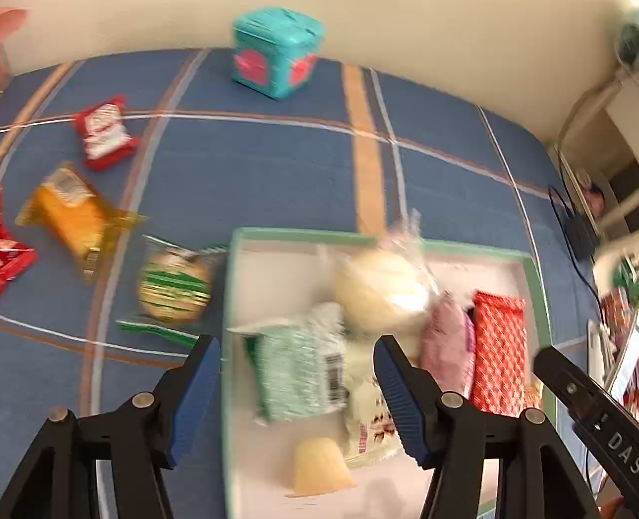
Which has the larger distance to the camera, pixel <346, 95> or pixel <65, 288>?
pixel <346, 95>

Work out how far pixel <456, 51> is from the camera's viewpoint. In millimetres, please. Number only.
362

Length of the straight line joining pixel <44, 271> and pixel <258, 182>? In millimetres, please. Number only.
203

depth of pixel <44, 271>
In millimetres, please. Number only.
174

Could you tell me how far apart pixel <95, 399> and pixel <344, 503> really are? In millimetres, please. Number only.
193

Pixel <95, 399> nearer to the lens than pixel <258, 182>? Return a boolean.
true

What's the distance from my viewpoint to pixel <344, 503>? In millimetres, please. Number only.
167

